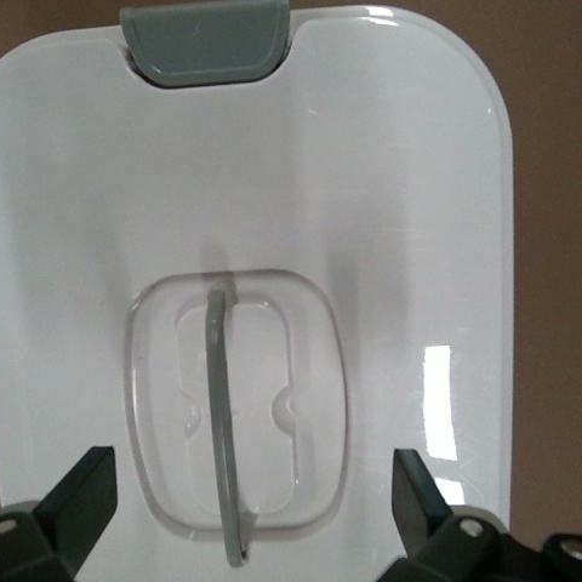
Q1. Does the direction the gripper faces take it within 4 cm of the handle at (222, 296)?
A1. No.

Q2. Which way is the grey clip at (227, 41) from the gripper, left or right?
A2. Left.

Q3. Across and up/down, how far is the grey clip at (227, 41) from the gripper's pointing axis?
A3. Left: 1 cm, up: 15 cm.

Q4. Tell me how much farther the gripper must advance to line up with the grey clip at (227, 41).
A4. Approx. 2 cm.

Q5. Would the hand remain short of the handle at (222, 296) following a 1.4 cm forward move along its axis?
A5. Yes.

